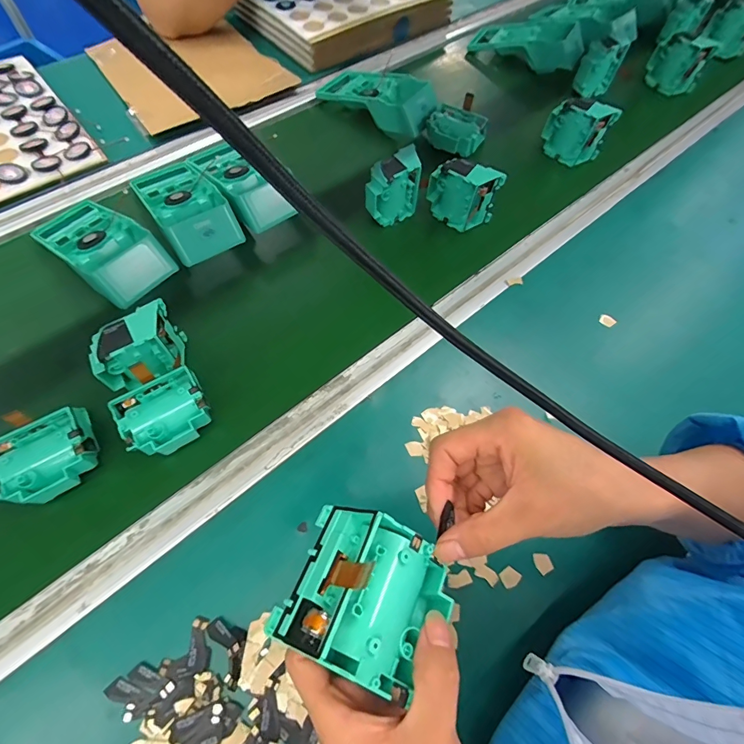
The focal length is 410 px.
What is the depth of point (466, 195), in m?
0.501
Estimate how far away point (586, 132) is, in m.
0.567
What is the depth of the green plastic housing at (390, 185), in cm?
51.8
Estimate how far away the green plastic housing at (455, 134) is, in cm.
60.3
